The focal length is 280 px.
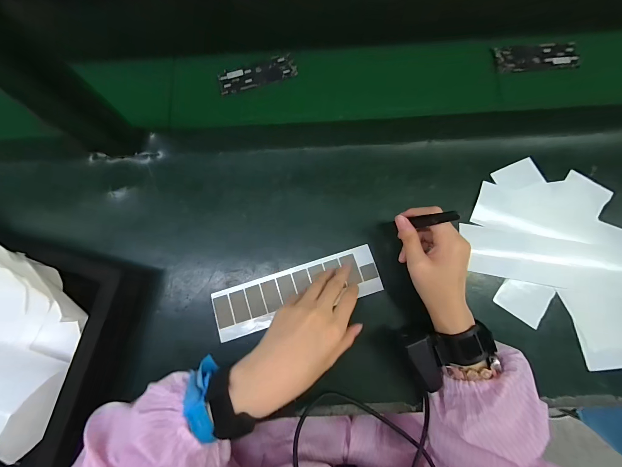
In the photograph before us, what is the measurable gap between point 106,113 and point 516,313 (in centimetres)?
57.5

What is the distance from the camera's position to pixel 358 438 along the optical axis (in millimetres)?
376

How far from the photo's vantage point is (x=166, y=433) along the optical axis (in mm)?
241

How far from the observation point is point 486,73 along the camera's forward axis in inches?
16.53

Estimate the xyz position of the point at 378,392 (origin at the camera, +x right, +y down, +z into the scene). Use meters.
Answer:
(0.085, 0.202, 0.352)

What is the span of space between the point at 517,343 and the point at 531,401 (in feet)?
0.240

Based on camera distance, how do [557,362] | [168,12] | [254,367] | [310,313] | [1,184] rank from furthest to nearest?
[168,12]
[1,184]
[557,362]
[310,313]
[254,367]

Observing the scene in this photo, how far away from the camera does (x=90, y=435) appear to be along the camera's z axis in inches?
10.48

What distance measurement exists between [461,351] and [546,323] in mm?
150

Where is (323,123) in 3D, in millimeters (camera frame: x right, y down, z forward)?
(18, -156, 397)

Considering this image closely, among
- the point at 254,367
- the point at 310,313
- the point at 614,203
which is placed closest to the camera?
the point at 254,367

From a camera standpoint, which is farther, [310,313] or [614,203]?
[614,203]

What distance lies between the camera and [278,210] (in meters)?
0.384

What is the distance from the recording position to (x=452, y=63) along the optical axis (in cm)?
45.1

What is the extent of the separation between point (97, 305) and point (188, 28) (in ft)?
2.391

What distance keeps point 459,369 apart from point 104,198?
1.652 ft

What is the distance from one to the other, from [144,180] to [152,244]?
9.4 cm

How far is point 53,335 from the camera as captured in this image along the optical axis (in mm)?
353

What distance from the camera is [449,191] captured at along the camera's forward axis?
1.258 feet

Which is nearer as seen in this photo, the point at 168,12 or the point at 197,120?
the point at 197,120

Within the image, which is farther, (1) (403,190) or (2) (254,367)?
(1) (403,190)

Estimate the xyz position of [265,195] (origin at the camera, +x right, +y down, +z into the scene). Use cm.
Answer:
(-6.3, -5.3, 38.8)

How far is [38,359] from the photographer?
35.5 centimetres
